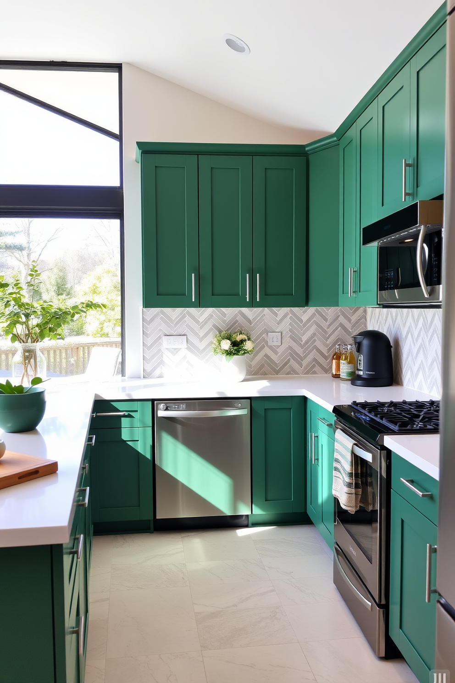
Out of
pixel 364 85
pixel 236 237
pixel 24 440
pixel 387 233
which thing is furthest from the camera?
pixel 236 237

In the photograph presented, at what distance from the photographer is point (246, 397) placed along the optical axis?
319 cm

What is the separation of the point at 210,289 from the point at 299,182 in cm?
91

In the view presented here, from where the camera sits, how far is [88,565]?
2318mm

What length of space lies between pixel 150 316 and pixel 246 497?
4.56ft

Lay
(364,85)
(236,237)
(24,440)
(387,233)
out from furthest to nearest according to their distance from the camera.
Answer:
(236,237) > (364,85) > (387,233) > (24,440)

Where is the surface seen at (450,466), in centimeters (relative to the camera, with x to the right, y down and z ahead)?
(43, 24, 103)

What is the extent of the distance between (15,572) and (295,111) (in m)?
3.14

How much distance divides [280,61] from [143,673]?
3021 mm

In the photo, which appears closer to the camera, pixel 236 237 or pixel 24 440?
pixel 24 440

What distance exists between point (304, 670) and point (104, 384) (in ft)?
6.75

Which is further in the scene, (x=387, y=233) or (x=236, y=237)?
(x=236, y=237)

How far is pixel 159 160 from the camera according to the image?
339 centimetres

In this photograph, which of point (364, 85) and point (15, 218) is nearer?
point (364, 85)

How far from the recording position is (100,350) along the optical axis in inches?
148

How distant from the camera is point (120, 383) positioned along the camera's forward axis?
3525mm

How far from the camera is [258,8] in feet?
8.35

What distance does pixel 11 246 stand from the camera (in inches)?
145

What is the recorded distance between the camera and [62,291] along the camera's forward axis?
371cm

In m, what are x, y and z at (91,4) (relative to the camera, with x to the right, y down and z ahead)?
(-0.74, -1.83, 2.89)

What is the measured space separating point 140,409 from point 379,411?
1442 mm

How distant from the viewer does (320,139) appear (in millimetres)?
3352

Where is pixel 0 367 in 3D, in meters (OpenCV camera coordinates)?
(-1.56, 0.18, 3.64)
